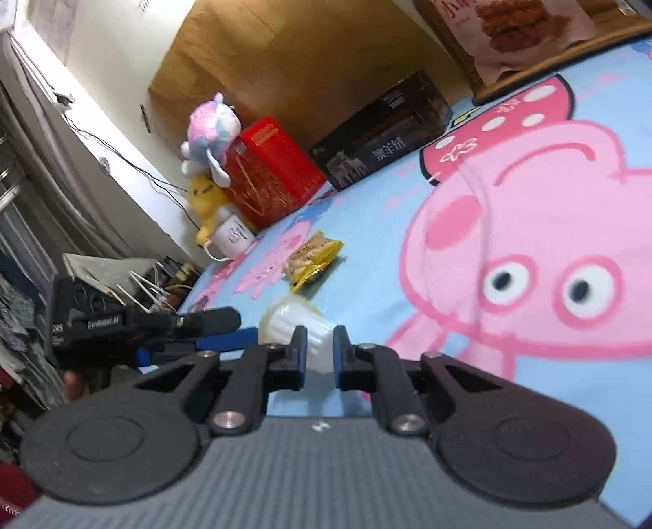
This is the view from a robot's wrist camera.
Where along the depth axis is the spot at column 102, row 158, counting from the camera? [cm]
~80.9 cm.
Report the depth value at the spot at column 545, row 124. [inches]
~6.7 in.
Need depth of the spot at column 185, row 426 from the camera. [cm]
~5.2 cm.
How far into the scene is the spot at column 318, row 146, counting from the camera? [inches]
~17.2 in.
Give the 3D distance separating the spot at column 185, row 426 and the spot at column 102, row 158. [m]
~1.114 m.
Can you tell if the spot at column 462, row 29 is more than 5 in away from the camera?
Yes.
